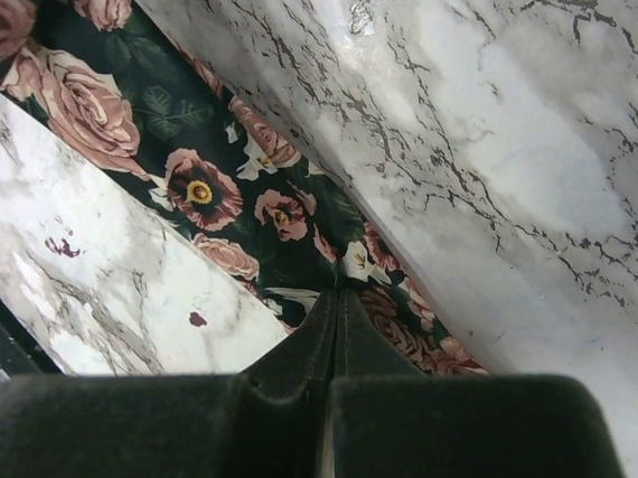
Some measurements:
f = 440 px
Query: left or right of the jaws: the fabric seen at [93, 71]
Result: left
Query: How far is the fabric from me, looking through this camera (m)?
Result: 0.128 m
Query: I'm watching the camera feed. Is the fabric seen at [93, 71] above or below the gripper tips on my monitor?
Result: above
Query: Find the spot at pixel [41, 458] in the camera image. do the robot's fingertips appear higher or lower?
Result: higher
